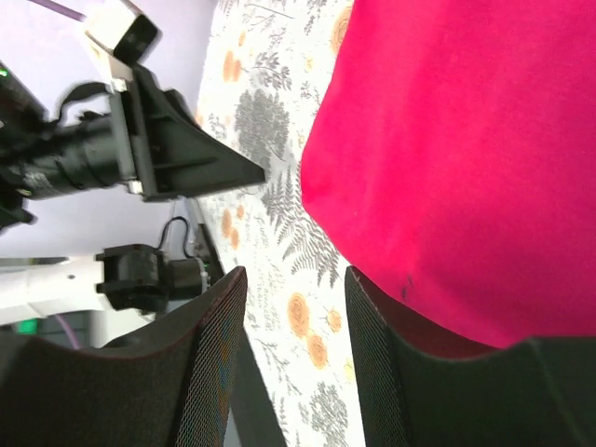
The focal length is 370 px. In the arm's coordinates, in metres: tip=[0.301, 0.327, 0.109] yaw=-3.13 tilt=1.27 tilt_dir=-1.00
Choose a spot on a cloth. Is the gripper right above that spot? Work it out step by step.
Cloth: pixel (450, 157)
Going straight down, the gripper lands at: (406, 270)
Offset right in the picture ≈ 0.028 m
Offset up in the picture ≈ 0.051 m
Picture right, in the arm's axes = (cos(yaw), sin(yaw)) = (cos(-3.13), sin(-3.13)) = (-1.000, -0.012)
Picture up, in the arm's axes = (-sin(yaw), cos(yaw)) = (0.012, -1.000)
Move = offset right × picture right + offset up × picture up = 0.028 × (-1.000, -0.012) + 0.051 × (0.012, -1.000) = (-0.027, -0.051) m
Target = tip + move = (0.301, 0.327) + (-0.027, -0.051) = (0.274, 0.276) m
Distance to move = √((-0.027)² + (-0.051)²) = 0.058 m
Lined up (within 0.02 m)? 0.058 ≥ 0.02, so no
